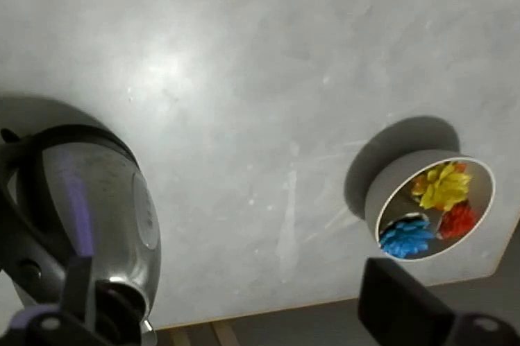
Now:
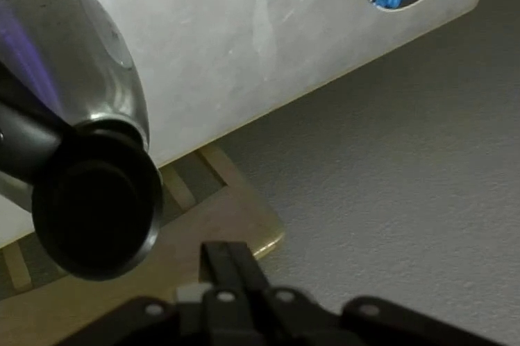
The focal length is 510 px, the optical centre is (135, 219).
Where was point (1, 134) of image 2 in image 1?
[40, 274]
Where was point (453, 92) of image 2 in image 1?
hidden
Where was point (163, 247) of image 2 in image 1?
out of view
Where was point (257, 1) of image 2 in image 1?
[286, 219]
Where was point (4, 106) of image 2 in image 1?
[49, 255]
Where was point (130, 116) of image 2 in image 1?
[140, 286]
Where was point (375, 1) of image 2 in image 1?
[383, 248]
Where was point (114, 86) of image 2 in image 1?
[135, 261]
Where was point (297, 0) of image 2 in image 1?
[321, 227]
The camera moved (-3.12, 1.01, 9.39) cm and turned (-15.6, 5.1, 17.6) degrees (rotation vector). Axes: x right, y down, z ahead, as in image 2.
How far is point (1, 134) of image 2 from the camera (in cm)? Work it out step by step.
Match in image 1: (40, 274)
Lens distortion: small
With the camera's turn undone = (40, 274) rotated by (15.6, -5.1, -17.6) degrees = (-7, 170)
Disparity in y = 170 - 134 = 36 px
Pixels from centre = 170 - 219 = -49 px
Depth = (focal length * move down - pixels from centre * move ahead) / disparity = (510 * 1.01 - (-49) * 9.39) / 36 = (515.1 - (-460.11)) / 36 = 975.21 / 36 = 27.1 cm
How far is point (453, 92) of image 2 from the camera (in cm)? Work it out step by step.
Match in image 1: hidden, so can't triangulate
Estimated depth ~ 78.0 cm
